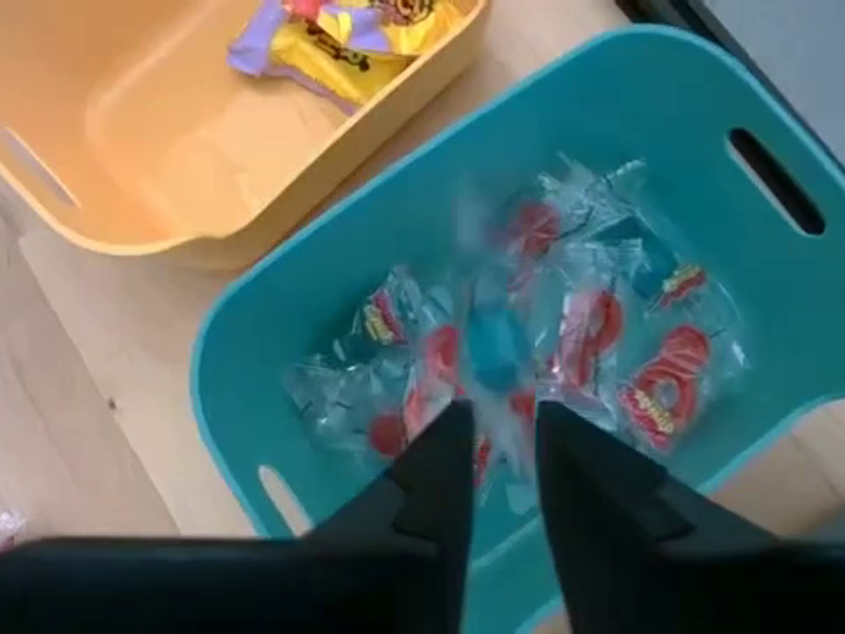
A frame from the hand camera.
Query: From the fingertips, how would one move along the gripper's axes to arrive at the yellow bin at 175,157?
Result: 13.9 cm to the left, then 3.4 cm up, then 17.7 cm forward
Query: Which is in closer range of the fingertips, the darker teal bin at 648,97 or the yellow candy packet at 284,46?
Result: the darker teal bin
